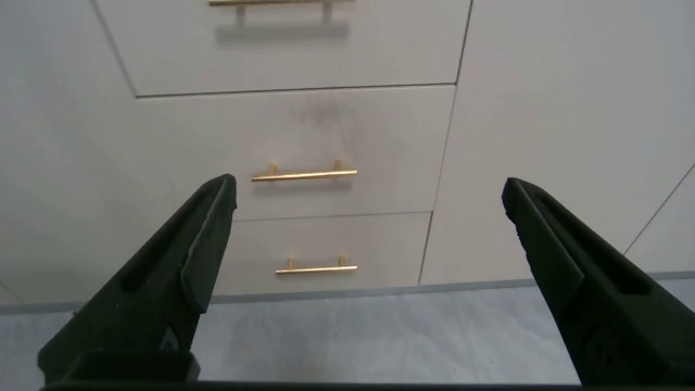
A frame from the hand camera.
**Question:** Say the depth of point 659,227. Answer in centimeters.
**Answer:** Its depth is about 61 cm.

**Question:** What distance is there between point 451,79 and point 414,209 (centimeters)?
**Answer:** 21 cm or so.

**Question:** Is point 414,209 farther from the camera than point 451,79?
**Answer:** yes

**Question:** Compare the depth of point 440,247 and point 516,311. Which is farther?
**Answer:** Point 516,311, it's more distant.

**Question:** Estimate the true distance between point 516,311 and point 659,227. Answer in centimeters.
**Answer:** I'd say 31 cm.

**Question:** Estimate how far from the lens point 493,266 is. Answer in centimeters.
**Answer:** I'd say 66 cm.

**Question:** Find the distance between point 106,40 and the camera. Answer in centimeters.
**Answer:** It's about 38 cm away.

**Question:** Estimate the real-world distance between point 106,40 and point 440,247. Answer in centimeters.
**Answer:** 55 cm or so.

